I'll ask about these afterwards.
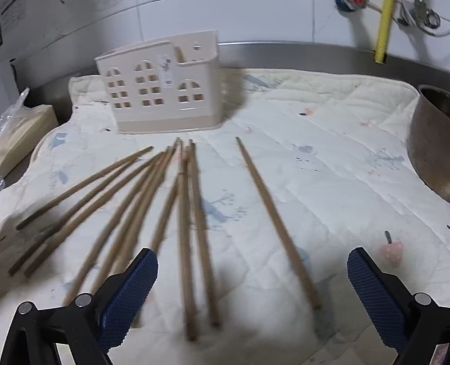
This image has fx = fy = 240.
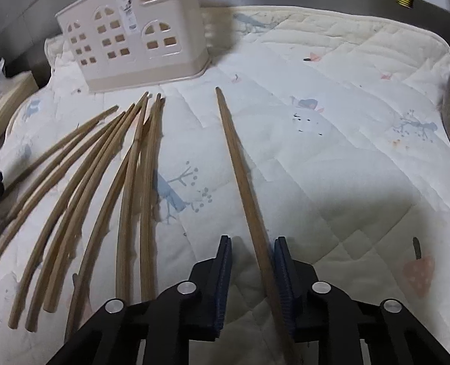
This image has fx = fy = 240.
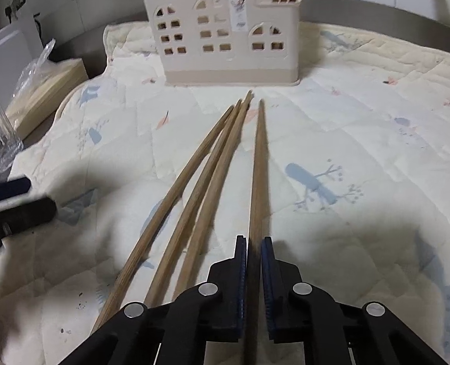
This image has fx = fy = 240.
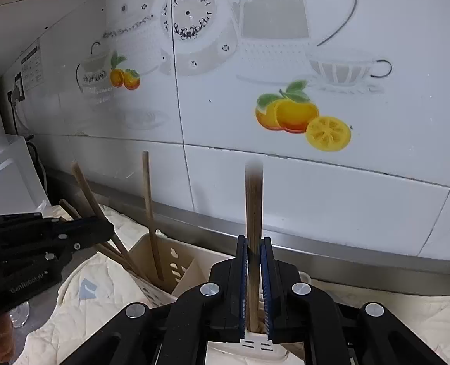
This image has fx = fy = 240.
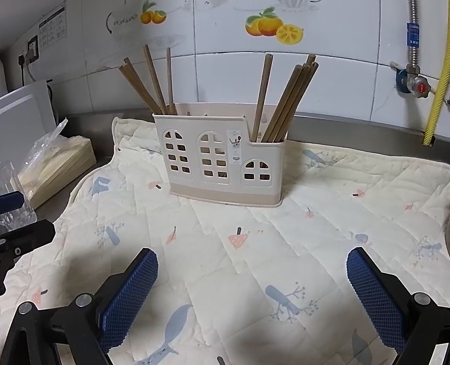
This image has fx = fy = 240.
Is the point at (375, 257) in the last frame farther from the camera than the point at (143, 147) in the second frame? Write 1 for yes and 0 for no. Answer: 1
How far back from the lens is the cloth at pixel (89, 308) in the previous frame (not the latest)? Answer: approximately 0.321 meters
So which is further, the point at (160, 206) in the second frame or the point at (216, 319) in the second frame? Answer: the point at (160, 206) in the second frame
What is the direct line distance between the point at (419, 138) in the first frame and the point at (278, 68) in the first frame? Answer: approximately 0.257 meters
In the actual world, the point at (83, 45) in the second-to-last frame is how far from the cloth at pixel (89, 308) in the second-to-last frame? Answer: approximately 0.438 meters
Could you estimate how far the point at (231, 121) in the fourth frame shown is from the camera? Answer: approximately 0.259 meters
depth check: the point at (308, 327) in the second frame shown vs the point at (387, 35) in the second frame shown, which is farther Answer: the point at (387, 35) in the second frame shown
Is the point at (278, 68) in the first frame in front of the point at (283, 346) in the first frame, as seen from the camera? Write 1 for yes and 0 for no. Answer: 0
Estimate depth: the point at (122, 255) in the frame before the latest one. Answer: approximately 0.230 meters
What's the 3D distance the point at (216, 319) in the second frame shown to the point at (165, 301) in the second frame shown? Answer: approximately 0.018 meters
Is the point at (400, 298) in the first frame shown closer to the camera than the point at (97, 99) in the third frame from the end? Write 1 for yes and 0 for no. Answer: 1
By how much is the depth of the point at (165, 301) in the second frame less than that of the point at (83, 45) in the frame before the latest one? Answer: 0.226 meters
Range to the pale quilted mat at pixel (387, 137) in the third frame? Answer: approximately 0.185 meters
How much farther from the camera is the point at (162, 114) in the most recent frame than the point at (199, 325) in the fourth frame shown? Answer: 0.275 meters
